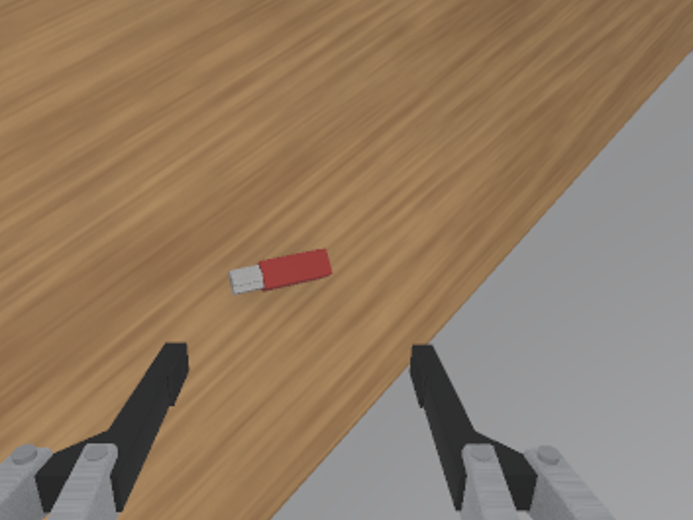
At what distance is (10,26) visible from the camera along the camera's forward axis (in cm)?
23.9

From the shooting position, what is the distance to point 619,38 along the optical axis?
399 millimetres

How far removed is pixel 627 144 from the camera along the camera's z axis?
559 millimetres

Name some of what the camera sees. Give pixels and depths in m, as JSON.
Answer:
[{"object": "plug", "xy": [281, 271], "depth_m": 0.248}]

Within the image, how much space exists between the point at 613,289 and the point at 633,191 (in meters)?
0.159

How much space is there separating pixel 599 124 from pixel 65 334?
372mm

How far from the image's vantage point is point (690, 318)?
23.9cm

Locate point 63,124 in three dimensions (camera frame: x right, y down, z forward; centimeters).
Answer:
(-13.8, -6.6, 23.8)

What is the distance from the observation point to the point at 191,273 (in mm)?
244

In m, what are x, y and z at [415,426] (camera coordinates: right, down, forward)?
(0.048, 0.117, 0.348)

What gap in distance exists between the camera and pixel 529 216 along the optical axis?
12.86 inches

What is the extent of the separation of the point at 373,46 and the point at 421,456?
0.259 meters

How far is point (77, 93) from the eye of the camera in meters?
0.243

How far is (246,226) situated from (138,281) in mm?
60

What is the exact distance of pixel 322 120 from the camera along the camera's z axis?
0.289 metres
